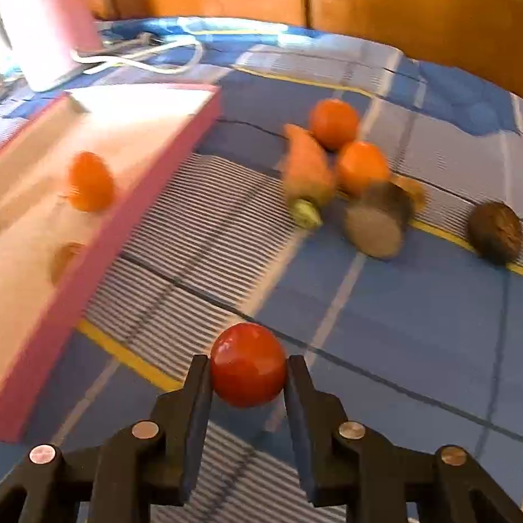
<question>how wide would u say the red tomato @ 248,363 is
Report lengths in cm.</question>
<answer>2.6 centimetres</answer>
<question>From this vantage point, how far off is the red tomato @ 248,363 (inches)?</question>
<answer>4.4 inches</answer>
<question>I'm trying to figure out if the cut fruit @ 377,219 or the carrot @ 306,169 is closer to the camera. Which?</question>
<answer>the cut fruit</answer>
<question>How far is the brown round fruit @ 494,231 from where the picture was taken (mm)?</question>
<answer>165 millimetres</answer>
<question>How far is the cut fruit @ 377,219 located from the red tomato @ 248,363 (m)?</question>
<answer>0.104 metres</answer>
